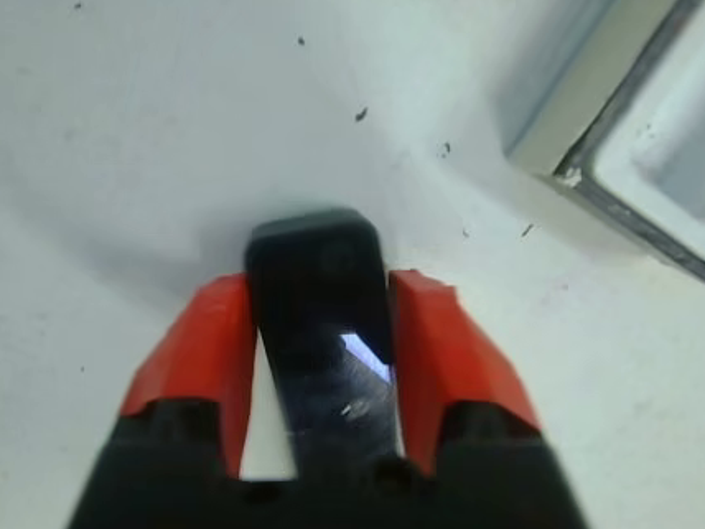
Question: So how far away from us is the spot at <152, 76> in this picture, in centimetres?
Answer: Estimated at 9 cm.

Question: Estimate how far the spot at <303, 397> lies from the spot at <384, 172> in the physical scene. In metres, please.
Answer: ~0.05 m

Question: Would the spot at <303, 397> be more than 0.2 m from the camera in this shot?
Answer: no

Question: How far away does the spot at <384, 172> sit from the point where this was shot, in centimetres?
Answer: Looks like 11 cm.

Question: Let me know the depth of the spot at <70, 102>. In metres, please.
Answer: Somewhere near 0.09 m.

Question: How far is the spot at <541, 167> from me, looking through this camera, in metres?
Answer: About 0.10 m.

